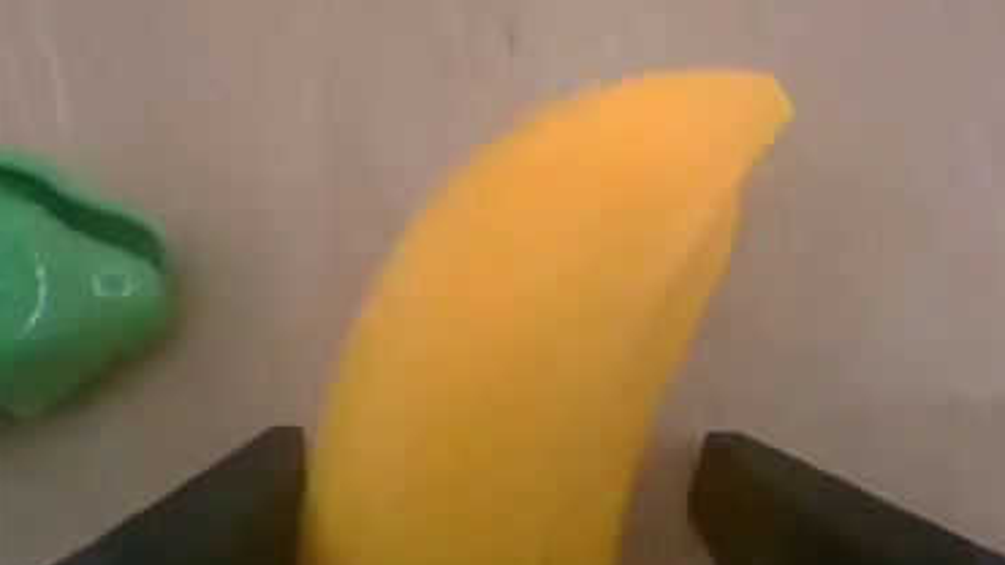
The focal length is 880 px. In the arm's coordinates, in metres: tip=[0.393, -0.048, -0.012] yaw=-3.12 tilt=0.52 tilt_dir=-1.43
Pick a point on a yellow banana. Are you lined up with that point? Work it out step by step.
Yellow banana: pixel (506, 460)
Going straight down, the gripper lands at: (509, 492)
Offset right in the picture ≈ -0.001 m
Offset up in the picture ≈ 0.004 m
Picture right, in the arm's axes = (cos(yaw), sin(yaw)) = (cos(-3.12), sin(-3.12)) = (-1.000, -0.022)
Picture up, in the arm's axes = (-sin(yaw), cos(yaw)) = (0.022, -1.000)
Move = offset right * picture right + offset up * picture up = -0.001 * (-1.000, -0.022) + 0.004 * (0.022, -1.000) = (0.001, -0.004) m
Goal = tip + move = (0.393, -0.048) + (0.001, -0.004) = (0.394, -0.052) m
Distance to move = sqrt(0.001^2 + (-0.004)^2) = 0.004 m
Lined up (within 0.02 m)? 0.004 < 0.02, so yes
